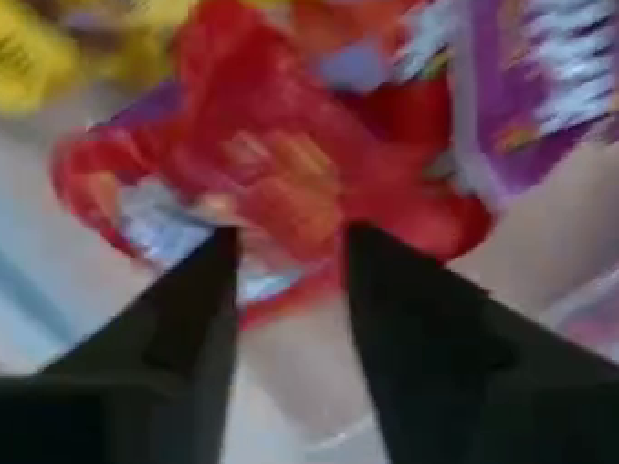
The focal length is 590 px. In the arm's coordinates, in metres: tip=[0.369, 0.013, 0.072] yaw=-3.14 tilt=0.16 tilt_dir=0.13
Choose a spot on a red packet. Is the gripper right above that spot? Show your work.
Red packet: pixel (247, 158)
Going straight down, the gripper lands at: (308, 196)
Offset right in the image ≈ -0.014 m
Offset up in the image ≈ 0.008 m
Image right, in the arm's axes = (cos(yaw), sin(yaw)) = (cos(-3.14), sin(-3.14)) = (-1.000, -0.002)
Image up, in the arm's axes = (-sin(yaw), cos(yaw)) = (0.002, -1.000)
Move = offset right · image right + offset up · image up = -0.014 · (-1.000, -0.002) + 0.008 · (0.002, -1.000) = (0.014, -0.008) m
Target = tip + move = (0.369, 0.013) + (0.014, -0.008) = (0.383, 0.005) m
Length of the move = √(0.014² + (-0.008)²) = 0.016 m
Lined up (within 0.02 m)? 0.016 < 0.02, so yes
